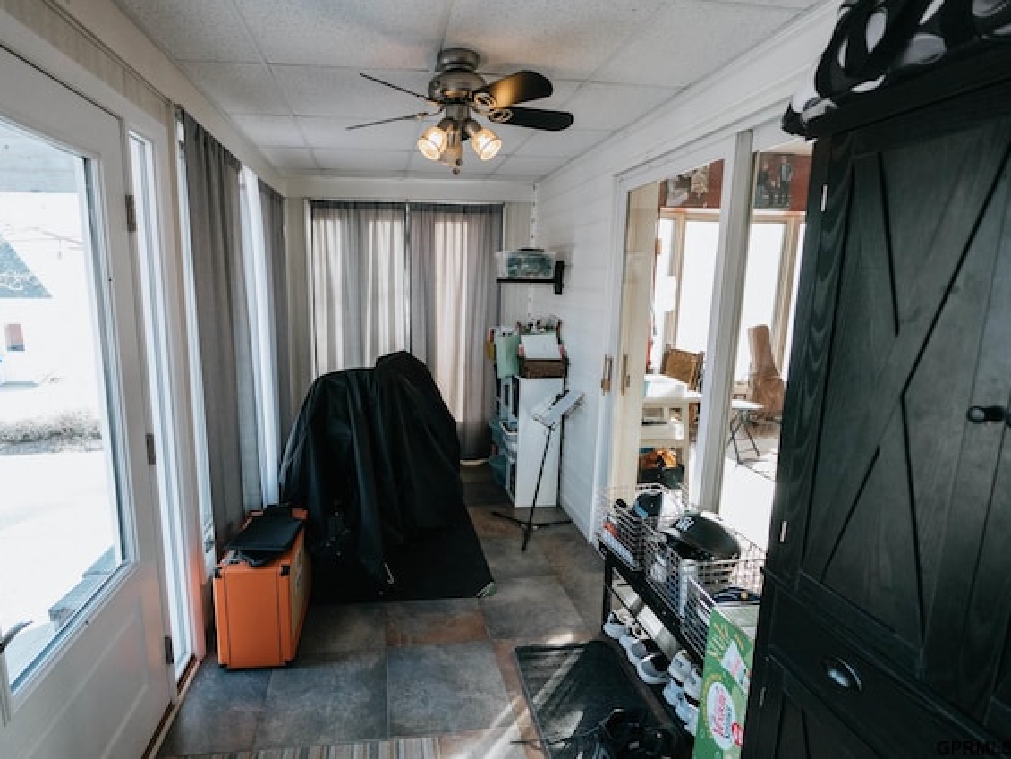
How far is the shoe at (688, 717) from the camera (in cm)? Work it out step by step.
Opposite edges: (692, 700), (689, 734)
Actual span parallel to the image plane ≈ 12.5 cm
Apparent span = √((692 - 689)² + (734 - 700)²) = 34 px
Focal length ≈ 500 px
Distance from the camera = focal length · actual span / apparent span = 500 · 12.5 / 34 = 183.8 cm
